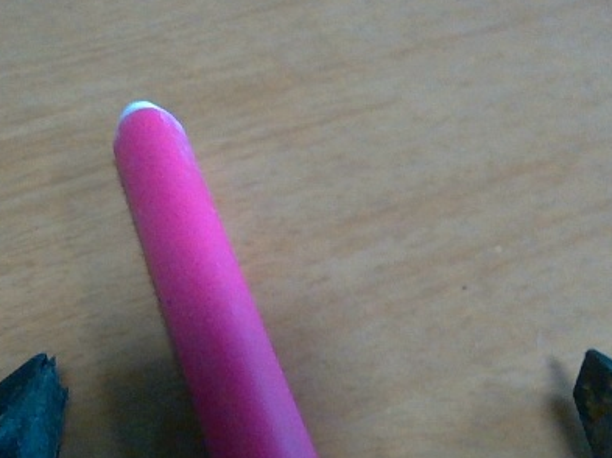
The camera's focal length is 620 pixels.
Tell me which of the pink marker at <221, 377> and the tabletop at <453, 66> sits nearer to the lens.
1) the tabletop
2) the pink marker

2) the pink marker

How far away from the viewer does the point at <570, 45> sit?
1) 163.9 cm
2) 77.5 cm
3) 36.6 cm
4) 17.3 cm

4) 17.3 cm

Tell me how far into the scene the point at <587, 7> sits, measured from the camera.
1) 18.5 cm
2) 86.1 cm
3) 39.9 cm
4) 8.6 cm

1) 18.5 cm

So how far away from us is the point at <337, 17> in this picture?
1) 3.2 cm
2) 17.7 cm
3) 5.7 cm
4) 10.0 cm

2) 17.7 cm

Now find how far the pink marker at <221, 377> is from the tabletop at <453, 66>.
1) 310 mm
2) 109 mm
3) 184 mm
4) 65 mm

2) 109 mm

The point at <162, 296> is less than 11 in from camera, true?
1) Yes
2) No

1) Yes

